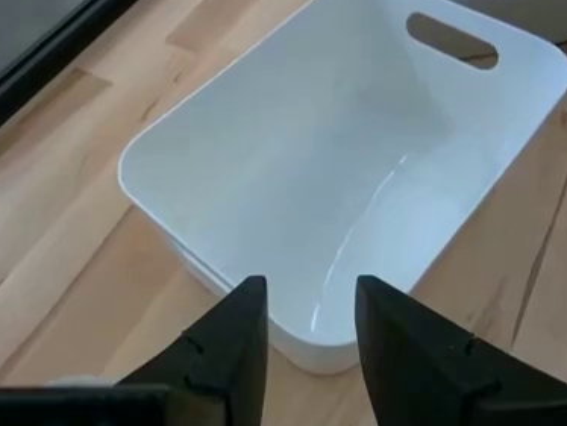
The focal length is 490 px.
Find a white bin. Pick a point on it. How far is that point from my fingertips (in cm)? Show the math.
Where the fingertips would meet: at (312, 295), depth ≈ 11.0 cm
White bin: at (353, 191), depth ≈ 30.2 cm
Forward = object depth − fingertip depth = 30.2 − 11.0 = 19.2 cm
Right of the fingertips ≈ 4.3 cm
Down from the fingertips ≈ -3.0 cm
Total distance = √(forward² + right² + down²) = √(19.2² + 4.3² + (-3.0)²) = 19.9 cm
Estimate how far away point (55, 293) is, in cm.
29.2
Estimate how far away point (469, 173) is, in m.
0.29
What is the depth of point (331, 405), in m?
0.24
